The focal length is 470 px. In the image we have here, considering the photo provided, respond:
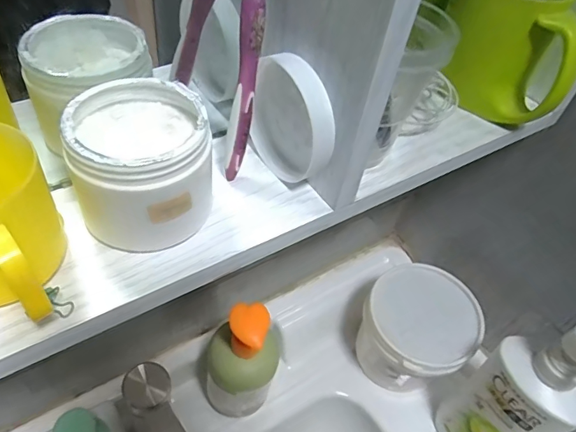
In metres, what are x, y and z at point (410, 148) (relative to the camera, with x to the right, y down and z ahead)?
(0.091, -0.050, 0.357)

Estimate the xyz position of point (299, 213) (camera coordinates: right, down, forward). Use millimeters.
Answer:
(7, -1, 302)

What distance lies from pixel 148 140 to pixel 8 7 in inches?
18.94

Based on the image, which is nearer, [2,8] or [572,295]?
[572,295]

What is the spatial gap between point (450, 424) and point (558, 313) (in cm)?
17.0

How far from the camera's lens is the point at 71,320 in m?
0.23

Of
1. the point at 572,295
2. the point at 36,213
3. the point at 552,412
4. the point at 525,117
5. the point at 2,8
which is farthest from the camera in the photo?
the point at 2,8

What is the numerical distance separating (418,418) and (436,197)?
27.6 cm

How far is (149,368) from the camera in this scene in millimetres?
407

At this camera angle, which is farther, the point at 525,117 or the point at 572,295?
the point at 572,295

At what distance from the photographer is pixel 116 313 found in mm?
245

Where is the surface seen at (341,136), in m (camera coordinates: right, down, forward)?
(0.030, -0.046, 0.273)

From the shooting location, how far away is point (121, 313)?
0.811 ft

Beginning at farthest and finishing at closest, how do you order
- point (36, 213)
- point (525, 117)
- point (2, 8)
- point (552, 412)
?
point (2, 8), point (552, 412), point (525, 117), point (36, 213)

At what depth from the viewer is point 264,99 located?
0.32 metres

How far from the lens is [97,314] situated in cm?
23.9

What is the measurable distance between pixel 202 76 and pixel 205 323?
302 millimetres

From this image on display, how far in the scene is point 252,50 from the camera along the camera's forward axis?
0.868ft

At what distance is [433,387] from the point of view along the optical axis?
0.61m

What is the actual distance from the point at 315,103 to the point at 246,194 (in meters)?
0.08

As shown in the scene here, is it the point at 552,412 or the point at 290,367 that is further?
the point at 290,367

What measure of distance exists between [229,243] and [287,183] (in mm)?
65

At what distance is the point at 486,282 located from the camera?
59.2 centimetres
